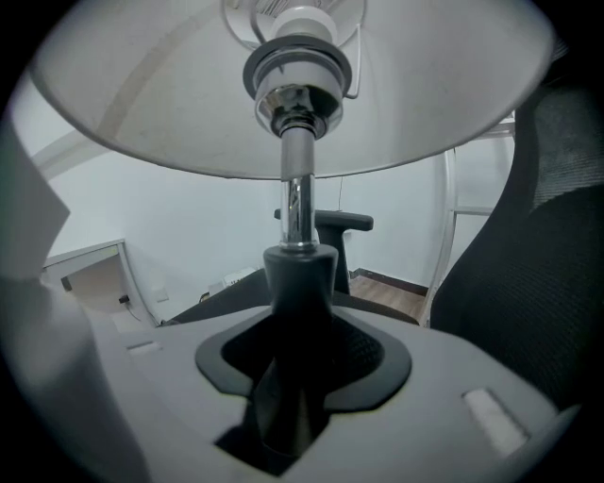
Comparing the spot at pixel (332, 203) with the spot at pixel (207, 252), the nearer to the camera is the spot at pixel (207, 252).
The z-distance from the camera to the spot at pixel (293, 184) is 71 mm.
The difference in camera distance, the spot at pixel (379, 218) minus the spot at pixel (241, 208), is 169 mm.
